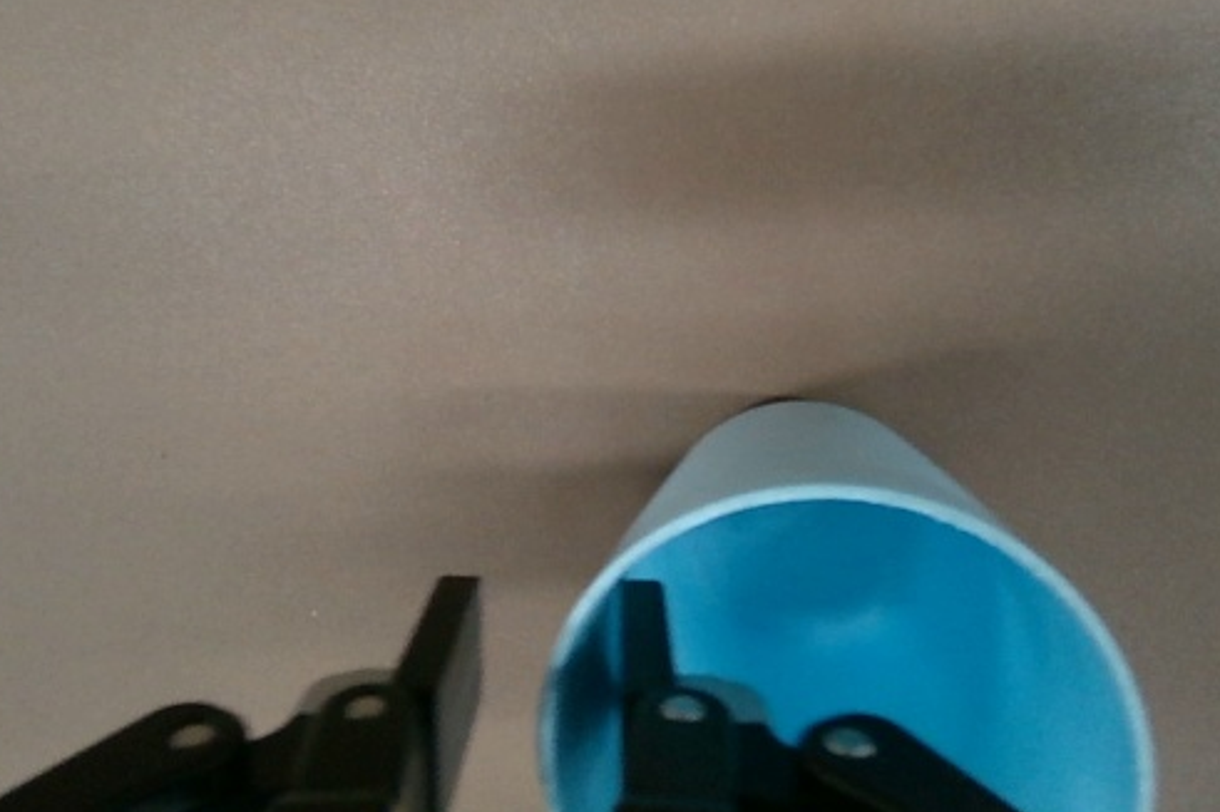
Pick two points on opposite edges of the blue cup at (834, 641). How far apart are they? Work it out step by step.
True size: about 7.5 cm
Edges: (557, 643), (1111, 641)
Apparent size = sqrt((1111 - 557)^2 + (643 - 641)^2) = 554 px
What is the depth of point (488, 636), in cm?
21.5
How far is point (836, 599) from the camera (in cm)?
19.9
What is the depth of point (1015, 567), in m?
0.162
